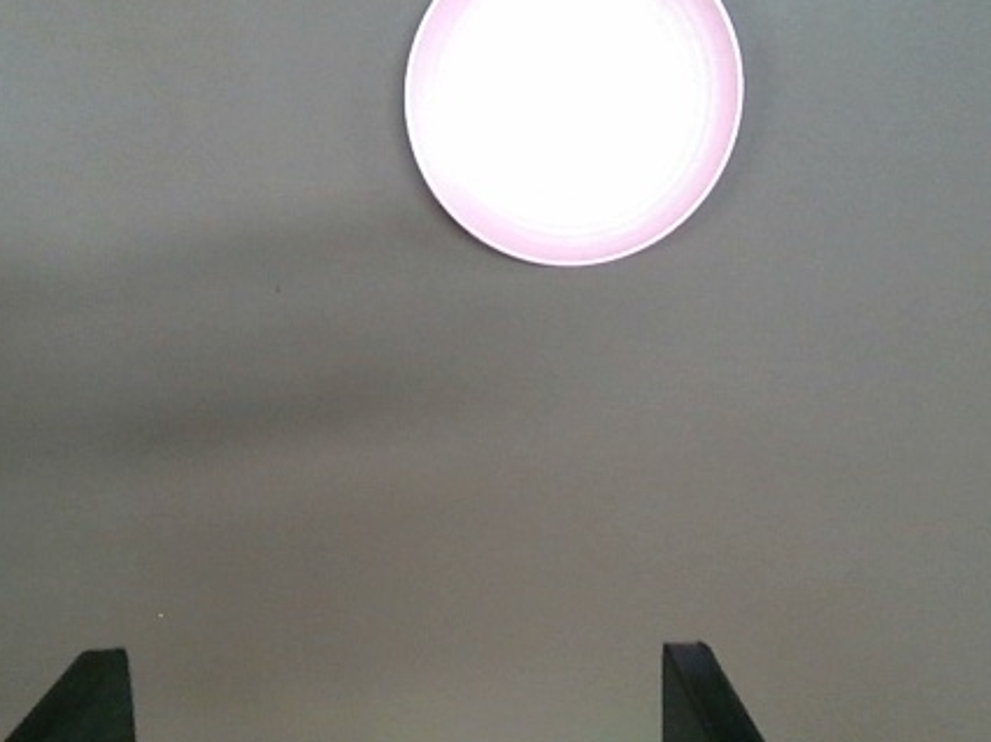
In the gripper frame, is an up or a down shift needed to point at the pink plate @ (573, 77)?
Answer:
up
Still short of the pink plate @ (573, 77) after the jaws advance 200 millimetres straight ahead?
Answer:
yes
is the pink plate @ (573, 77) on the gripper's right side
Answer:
yes
